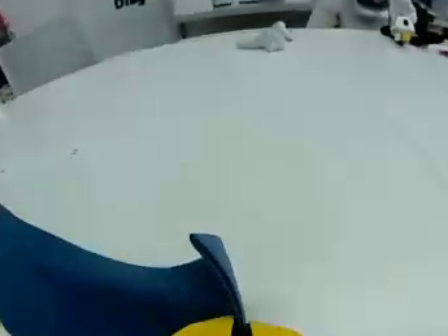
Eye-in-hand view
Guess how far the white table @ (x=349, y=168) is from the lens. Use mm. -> 286 mm.
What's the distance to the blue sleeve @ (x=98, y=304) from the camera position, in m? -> 0.186 m.
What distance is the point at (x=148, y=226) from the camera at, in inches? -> 10.4 in.
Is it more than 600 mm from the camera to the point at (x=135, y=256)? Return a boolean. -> False
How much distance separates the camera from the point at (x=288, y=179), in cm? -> 28.6 cm.
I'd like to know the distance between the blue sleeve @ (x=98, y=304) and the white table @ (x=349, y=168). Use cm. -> 28.6 cm.
